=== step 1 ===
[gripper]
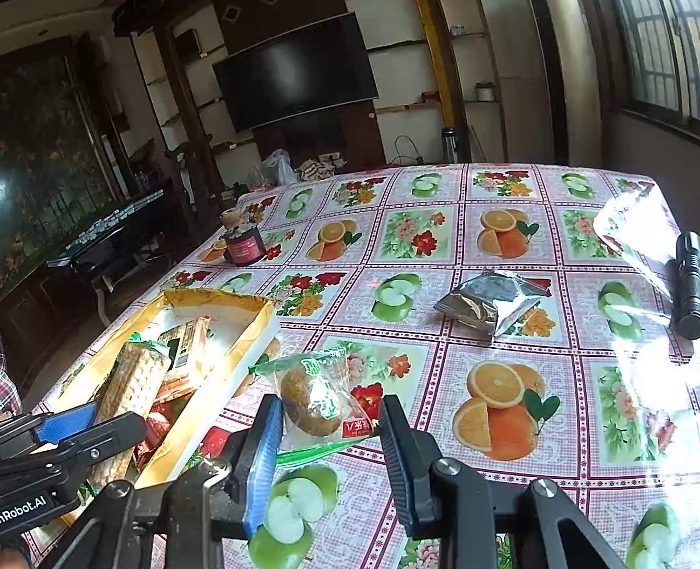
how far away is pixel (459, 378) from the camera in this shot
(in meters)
0.244m
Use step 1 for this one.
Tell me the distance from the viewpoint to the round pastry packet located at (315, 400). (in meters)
0.112m
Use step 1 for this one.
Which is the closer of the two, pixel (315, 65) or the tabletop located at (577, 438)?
the tabletop located at (577, 438)
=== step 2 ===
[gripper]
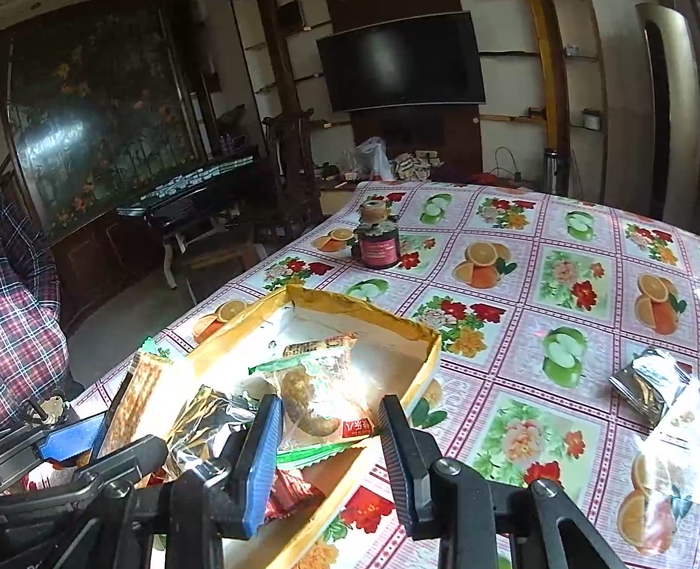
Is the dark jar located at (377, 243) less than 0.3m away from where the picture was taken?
no
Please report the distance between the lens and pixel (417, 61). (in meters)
1.891m
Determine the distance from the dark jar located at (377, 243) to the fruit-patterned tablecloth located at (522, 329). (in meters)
0.215m
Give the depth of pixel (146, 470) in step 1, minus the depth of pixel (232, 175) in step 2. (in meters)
-1.553m
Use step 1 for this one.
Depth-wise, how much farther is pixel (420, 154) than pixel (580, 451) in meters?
2.119m
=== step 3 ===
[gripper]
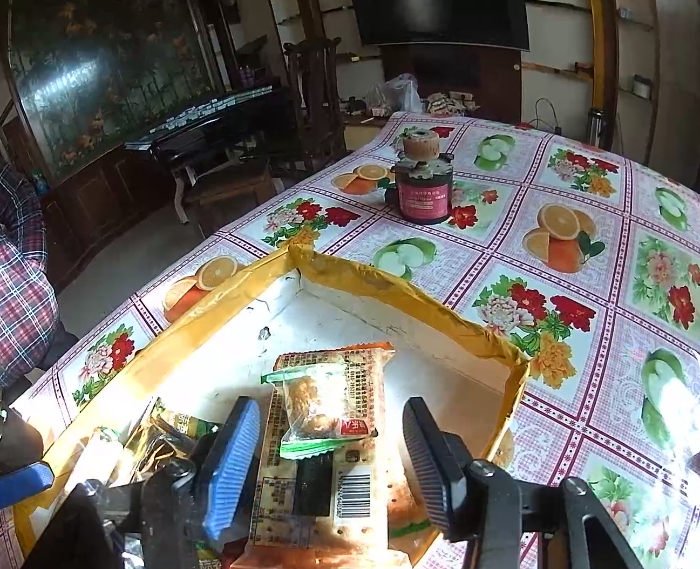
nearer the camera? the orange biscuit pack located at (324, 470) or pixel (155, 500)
pixel (155, 500)
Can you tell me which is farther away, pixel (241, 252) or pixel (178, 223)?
pixel (178, 223)
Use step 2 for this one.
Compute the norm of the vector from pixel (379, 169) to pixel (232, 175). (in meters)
1.021m
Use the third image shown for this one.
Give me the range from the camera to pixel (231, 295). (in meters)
0.216m
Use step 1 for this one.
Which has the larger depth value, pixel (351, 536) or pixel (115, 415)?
pixel (351, 536)
